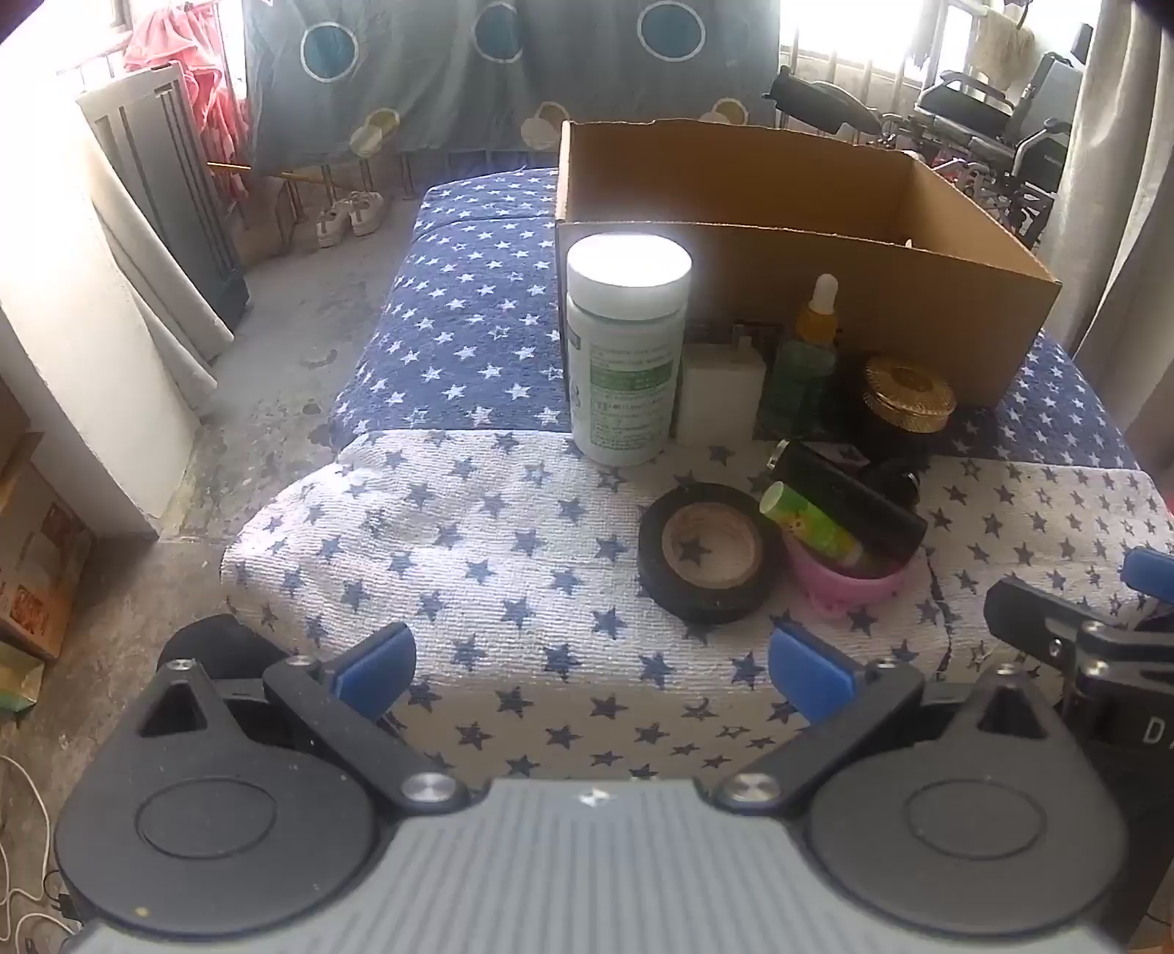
(1) Which is at less depth: the tape located at (x=706, y=551) or the cardboard box located at (x=768, y=210)?
a: the cardboard box b: the tape
Solution: b
(2) Width across the tape located at (x=706, y=551), please.
a: 284 millimetres b: 32 millimetres c: 66 millimetres d: 137 millimetres
Solution: c
(3) Using depth, how far is the cardboard box located at (x=768, y=210) from the green tube located at (x=792, y=511)?
a: 327 millimetres b: 191 millimetres c: 560 millimetres d: 958 millimetres
Solution: a
